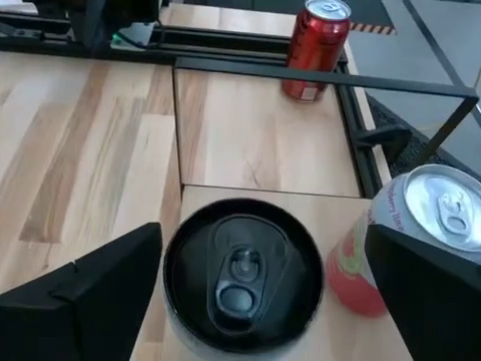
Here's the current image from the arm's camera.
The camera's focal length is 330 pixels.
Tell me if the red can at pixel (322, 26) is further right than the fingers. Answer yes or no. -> yes
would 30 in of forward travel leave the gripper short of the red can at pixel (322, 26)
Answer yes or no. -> no
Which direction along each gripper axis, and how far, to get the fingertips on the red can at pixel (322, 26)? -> 3.5 in to the right, then 3.6 in up, then 12.5 in forward
